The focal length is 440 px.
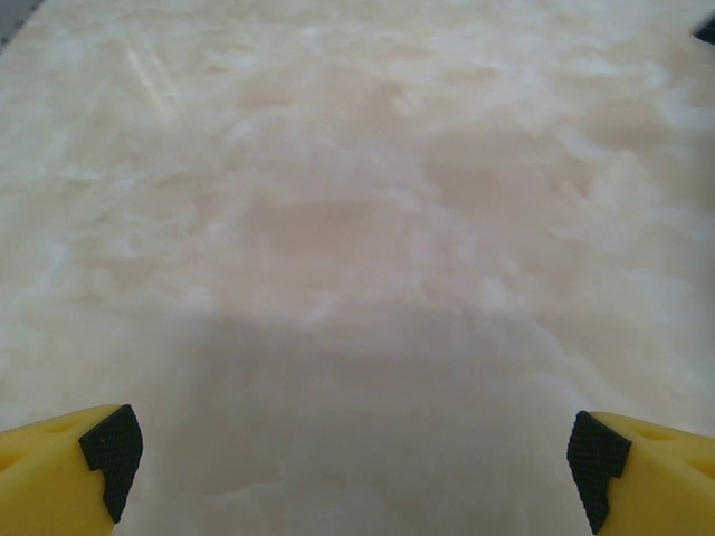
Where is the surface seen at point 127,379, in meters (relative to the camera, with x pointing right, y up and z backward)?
(-0.078, -0.038, -0.154)

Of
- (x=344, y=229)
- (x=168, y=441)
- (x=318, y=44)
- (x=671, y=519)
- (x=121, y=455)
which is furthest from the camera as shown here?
(x=318, y=44)

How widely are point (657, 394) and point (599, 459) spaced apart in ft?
0.24

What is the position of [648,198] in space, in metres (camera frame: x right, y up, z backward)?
(0.120, 0.030, -0.174)

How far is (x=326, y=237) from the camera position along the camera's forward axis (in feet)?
0.58

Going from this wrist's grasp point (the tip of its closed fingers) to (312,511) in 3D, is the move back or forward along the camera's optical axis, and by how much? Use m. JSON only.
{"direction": "forward", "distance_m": 0.035}

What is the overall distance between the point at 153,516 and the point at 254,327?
6.6 cm

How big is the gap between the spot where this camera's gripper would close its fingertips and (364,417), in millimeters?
49

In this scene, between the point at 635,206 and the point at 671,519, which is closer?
the point at 671,519

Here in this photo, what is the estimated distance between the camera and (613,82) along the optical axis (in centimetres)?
21.0

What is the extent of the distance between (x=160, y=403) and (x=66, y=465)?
3.13 inches

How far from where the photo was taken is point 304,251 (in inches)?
6.91

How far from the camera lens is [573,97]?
0.680 ft

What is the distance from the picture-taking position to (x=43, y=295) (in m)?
0.17

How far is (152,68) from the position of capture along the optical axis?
24.9 cm

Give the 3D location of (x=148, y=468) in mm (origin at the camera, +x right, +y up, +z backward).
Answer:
(-64, -62, -138)

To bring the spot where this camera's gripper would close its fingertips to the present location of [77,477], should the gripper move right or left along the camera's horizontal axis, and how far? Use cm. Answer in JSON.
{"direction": "left", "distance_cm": 4.8}

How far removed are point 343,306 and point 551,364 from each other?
2.89 inches

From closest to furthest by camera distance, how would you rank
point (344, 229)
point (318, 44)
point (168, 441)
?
point (168, 441) → point (344, 229) → point (318, 44)

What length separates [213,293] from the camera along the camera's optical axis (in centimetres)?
16.9

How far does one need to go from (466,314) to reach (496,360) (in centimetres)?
1.9

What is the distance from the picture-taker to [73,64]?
259 mm

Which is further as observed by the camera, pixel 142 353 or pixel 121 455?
pixel 142 353

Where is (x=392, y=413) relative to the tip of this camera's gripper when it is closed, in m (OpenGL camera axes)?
(0.013, -0.011, -0.047)

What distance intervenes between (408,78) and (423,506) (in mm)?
194

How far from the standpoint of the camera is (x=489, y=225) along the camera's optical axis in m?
0.17
